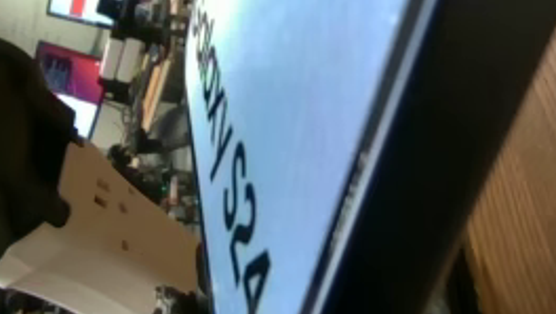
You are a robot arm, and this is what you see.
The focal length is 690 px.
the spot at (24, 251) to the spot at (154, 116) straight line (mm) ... 1863
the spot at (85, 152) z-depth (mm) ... 315
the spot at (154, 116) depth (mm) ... 2121
